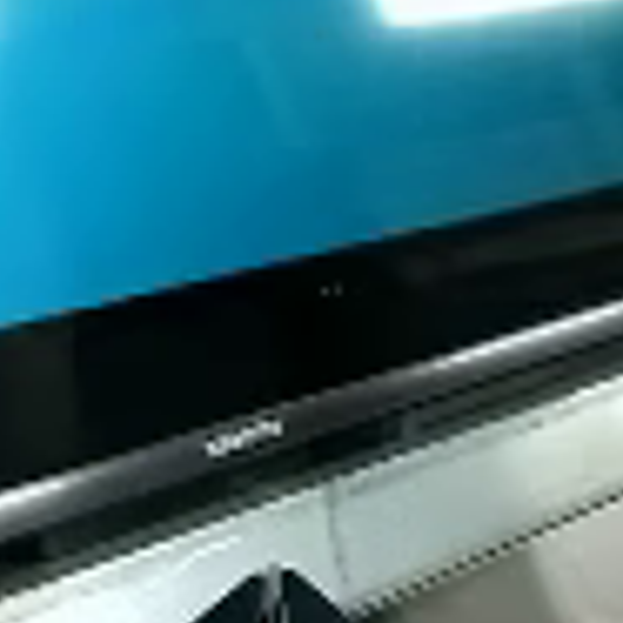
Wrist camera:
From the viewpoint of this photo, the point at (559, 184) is 562 mm away.
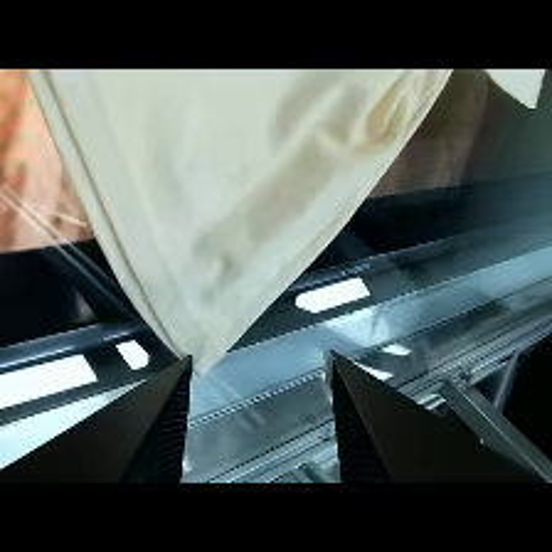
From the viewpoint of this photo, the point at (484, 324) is 524 mm away.
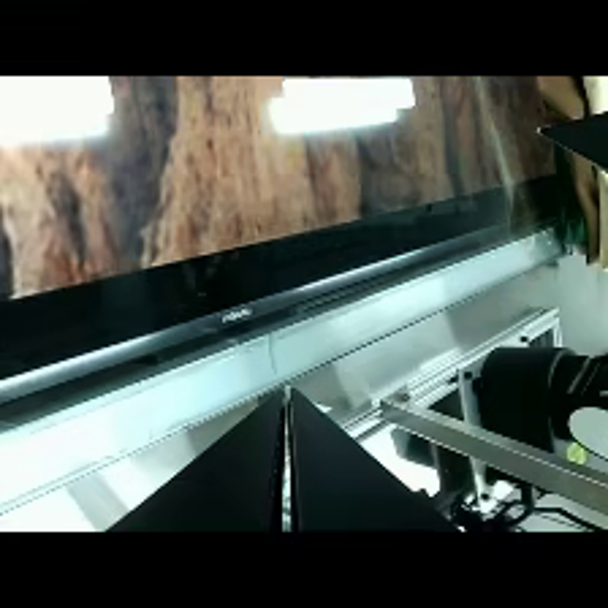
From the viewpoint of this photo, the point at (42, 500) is 366 mm away.
